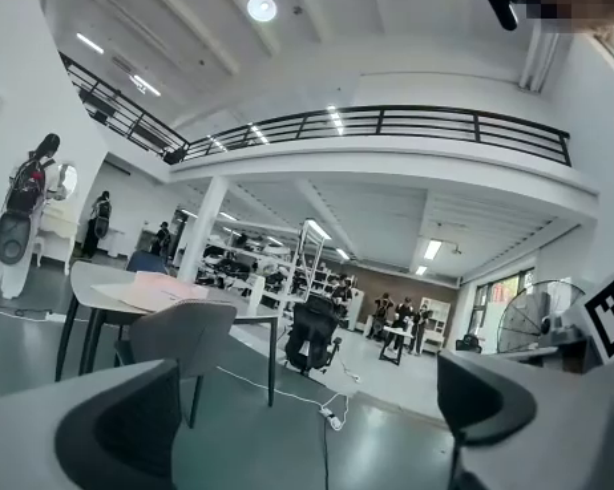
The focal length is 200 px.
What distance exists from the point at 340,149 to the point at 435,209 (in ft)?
5.616

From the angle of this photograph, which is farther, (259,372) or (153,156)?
(153,156)

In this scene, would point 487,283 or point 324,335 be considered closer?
point 324,335

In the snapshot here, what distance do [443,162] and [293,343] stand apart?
255.4 centimetres

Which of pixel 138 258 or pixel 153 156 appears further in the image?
pixel 153 156

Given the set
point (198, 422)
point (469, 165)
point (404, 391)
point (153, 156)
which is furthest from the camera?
point (153, 156)

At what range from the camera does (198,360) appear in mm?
705

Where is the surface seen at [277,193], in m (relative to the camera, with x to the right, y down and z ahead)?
(-0.648, -1.135, 4.312)

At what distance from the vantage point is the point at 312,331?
2025mm

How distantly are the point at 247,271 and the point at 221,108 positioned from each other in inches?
203.23

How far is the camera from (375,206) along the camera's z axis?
3.465 m

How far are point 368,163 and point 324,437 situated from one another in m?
2.594

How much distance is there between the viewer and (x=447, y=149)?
175.3cm

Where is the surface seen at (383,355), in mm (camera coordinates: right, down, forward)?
(1836, 2625, 4204)

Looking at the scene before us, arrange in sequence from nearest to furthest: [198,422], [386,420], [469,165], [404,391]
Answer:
[198,422]
[386,420]
[469,165]
[404,391]

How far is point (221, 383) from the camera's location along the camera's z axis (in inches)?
52.46

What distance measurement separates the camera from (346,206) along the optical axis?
384.1 cm

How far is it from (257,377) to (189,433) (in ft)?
3.036

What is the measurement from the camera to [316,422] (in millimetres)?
1139

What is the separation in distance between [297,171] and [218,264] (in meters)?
1.837

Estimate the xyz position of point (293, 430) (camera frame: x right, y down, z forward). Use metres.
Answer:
(-0.097, 1.214, 1.002)

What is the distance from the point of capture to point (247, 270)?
2960 mm

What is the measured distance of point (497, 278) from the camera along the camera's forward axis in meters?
3.747
